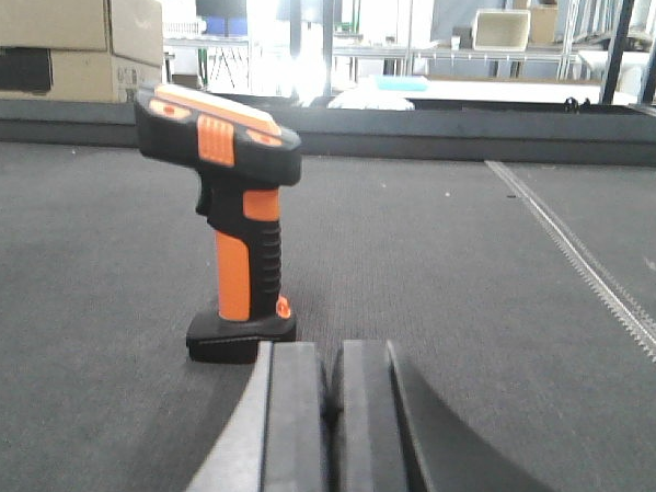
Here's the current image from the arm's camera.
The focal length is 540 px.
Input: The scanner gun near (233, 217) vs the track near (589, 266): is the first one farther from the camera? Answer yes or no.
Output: No.
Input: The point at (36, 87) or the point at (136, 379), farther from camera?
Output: The point at (36, 87).
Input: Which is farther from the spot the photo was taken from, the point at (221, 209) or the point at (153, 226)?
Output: The point at (153, 226).
